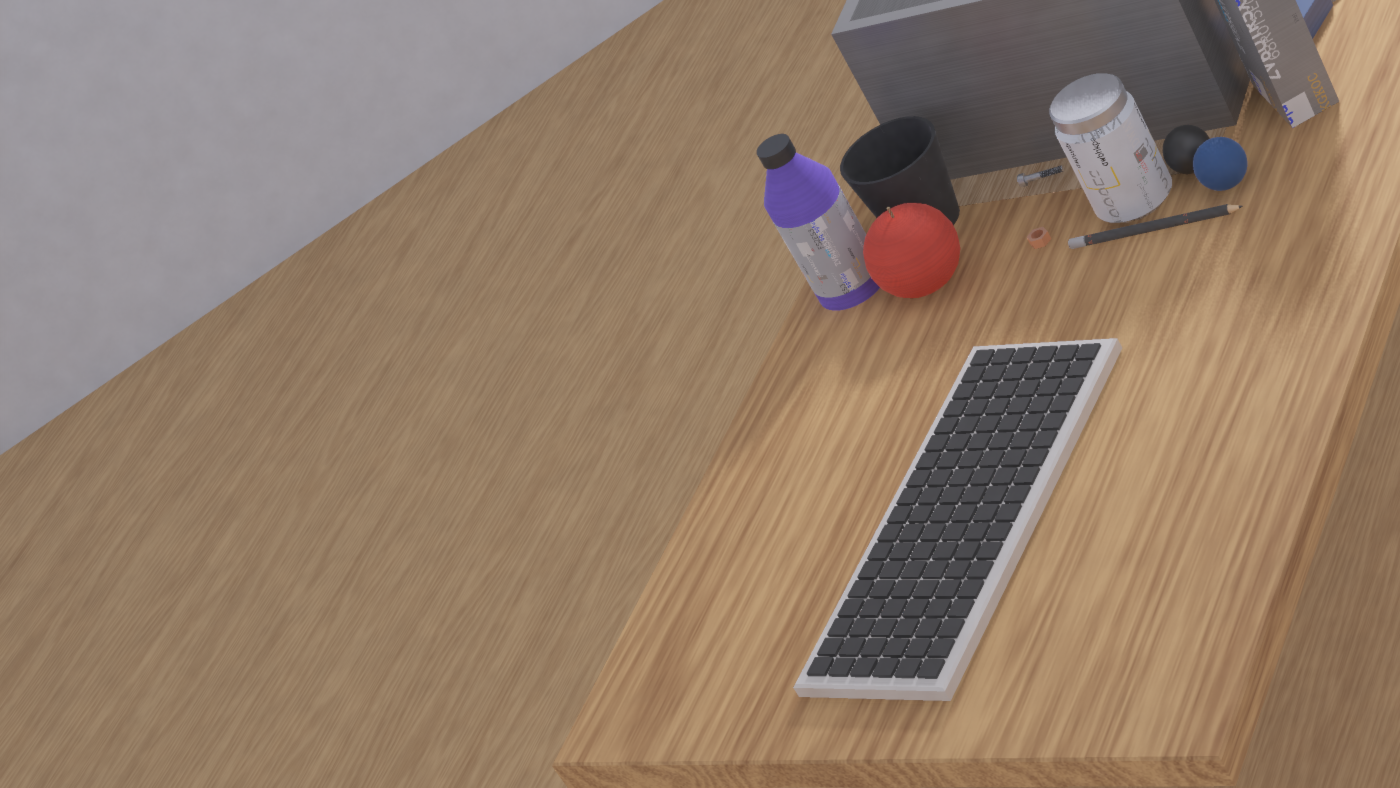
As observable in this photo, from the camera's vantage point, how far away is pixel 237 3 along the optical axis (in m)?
4.819

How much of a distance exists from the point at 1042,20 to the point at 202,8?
2.587 m

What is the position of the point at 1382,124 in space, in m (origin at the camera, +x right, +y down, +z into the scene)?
(0.537, -0.212, 2.384)

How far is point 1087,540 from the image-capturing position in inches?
85.64

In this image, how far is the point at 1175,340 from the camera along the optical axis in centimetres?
230.2

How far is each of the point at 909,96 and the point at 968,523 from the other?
0.482m

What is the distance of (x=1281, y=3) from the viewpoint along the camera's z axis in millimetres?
2377

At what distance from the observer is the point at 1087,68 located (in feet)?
8.149

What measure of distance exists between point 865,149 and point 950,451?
37.3 centimetres

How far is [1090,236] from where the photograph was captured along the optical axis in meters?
2.440

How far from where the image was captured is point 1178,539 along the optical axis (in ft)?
6.990

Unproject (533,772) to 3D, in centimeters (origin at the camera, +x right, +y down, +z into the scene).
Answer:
(-20.3, 46.2, 370.4)

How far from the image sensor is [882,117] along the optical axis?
8.498 ft

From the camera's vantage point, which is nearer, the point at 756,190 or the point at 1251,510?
the point at 1251,510

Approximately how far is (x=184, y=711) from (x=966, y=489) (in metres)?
2.141

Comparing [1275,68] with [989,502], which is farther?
[1275,68]

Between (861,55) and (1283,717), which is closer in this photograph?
(861,55)
